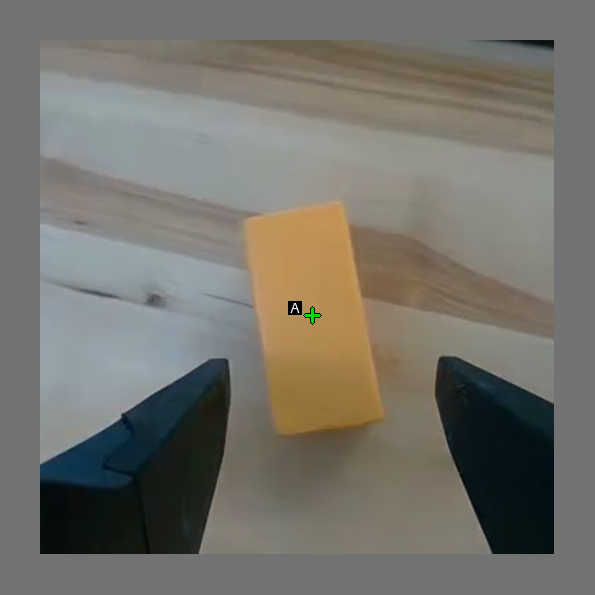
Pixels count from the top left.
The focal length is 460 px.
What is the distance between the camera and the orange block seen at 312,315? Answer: Roughly 125mm
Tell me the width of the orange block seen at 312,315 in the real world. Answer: Roughly 29mm
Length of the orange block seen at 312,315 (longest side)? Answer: Roughly 60mm
